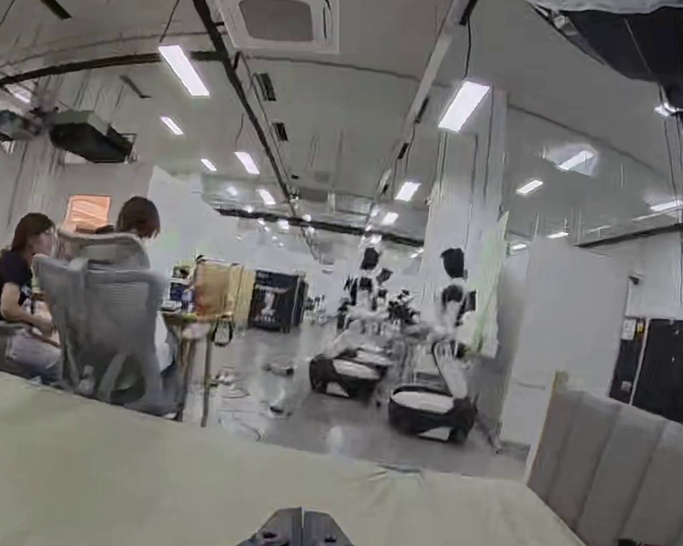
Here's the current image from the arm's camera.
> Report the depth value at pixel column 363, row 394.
363 cm.
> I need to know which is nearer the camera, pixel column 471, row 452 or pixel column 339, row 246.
Pixel column 471, row 452.
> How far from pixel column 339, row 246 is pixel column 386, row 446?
581 cm.
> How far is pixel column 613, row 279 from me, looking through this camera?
278 cm.
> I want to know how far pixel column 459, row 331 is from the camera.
300 cm.
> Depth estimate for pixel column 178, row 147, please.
773 cm.
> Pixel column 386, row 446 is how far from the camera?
251 cm.
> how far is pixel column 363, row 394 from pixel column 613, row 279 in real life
257 cm.
